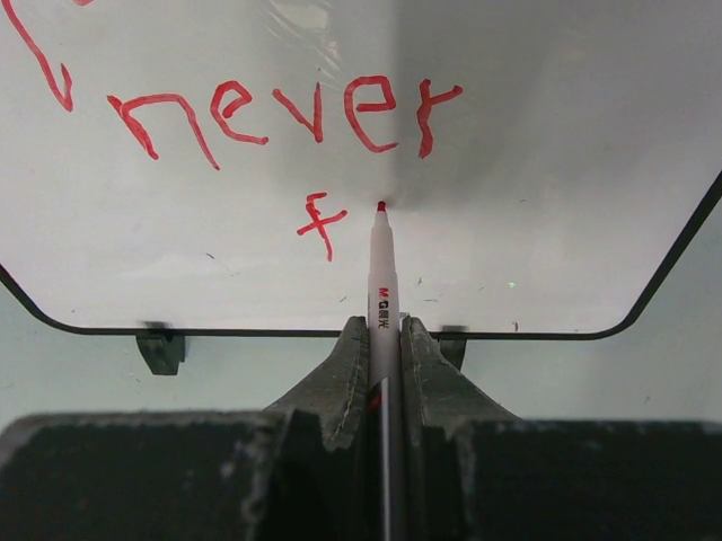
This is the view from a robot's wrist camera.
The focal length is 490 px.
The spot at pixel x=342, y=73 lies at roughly 15.1 cm from the camera.
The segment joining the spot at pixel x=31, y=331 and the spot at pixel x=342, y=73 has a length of 24.3 cm.
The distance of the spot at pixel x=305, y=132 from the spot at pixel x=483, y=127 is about 6.1 cm.
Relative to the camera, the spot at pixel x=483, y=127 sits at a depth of 16.2 cm.
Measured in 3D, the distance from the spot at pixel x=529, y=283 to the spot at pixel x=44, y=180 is 20.4 cm.
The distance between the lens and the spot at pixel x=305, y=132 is 16.8 cm.
